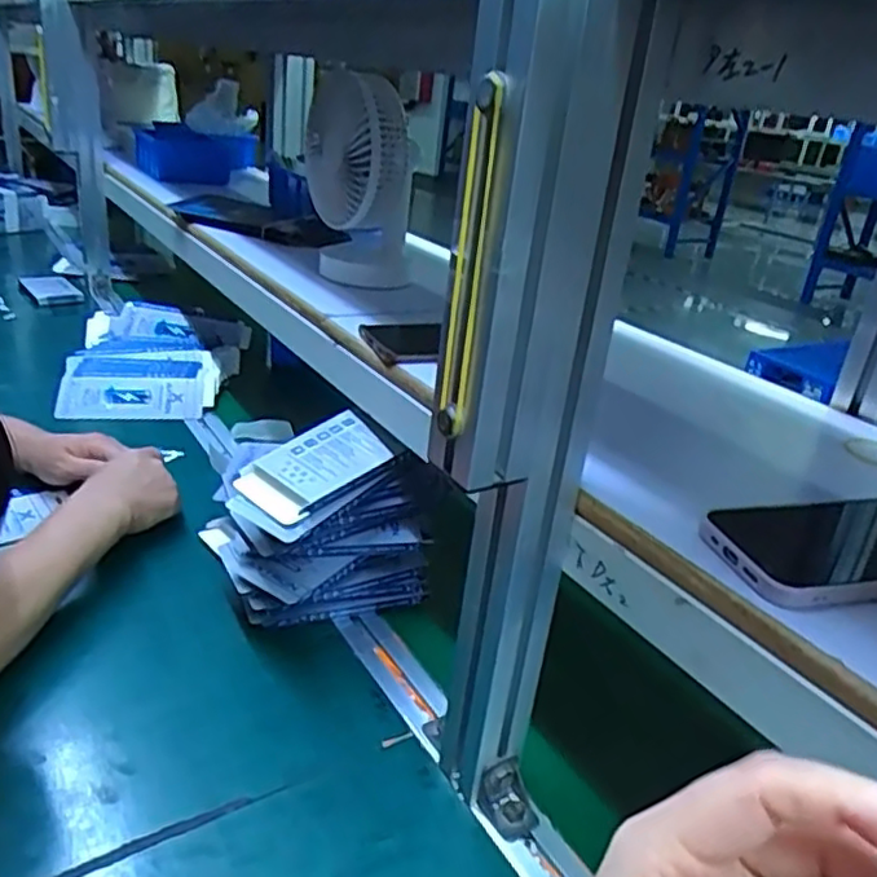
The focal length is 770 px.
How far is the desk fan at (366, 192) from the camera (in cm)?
78.7
